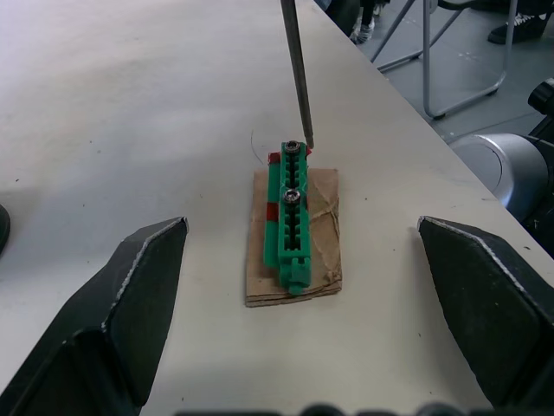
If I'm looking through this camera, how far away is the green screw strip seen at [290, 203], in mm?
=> 98 millimeters
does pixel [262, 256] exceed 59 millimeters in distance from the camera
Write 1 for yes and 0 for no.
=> 1
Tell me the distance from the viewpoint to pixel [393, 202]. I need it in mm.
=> 113 millimeters
